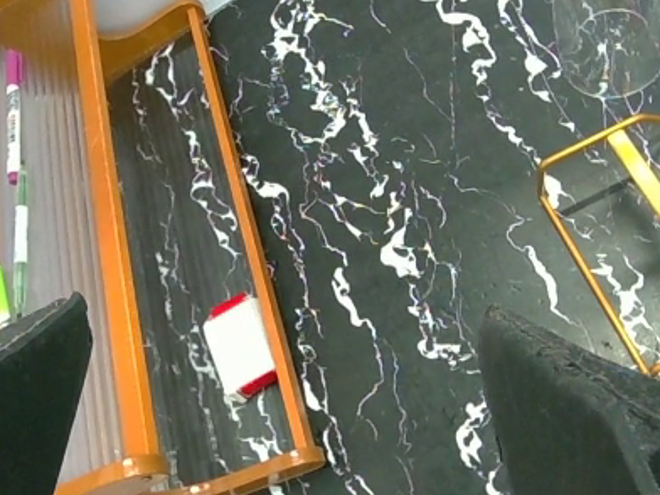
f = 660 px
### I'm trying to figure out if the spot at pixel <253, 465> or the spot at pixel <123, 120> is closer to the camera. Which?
the spot at pixel <253, 465>

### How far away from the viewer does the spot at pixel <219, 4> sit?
around 69.1 cm

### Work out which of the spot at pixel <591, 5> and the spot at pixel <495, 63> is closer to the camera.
the spot at pixel <591, 5>

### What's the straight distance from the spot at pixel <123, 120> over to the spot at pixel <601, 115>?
around 46.9 cm

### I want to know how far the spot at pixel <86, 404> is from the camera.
around 41.9 cm

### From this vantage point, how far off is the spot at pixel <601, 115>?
around 49.8 cm

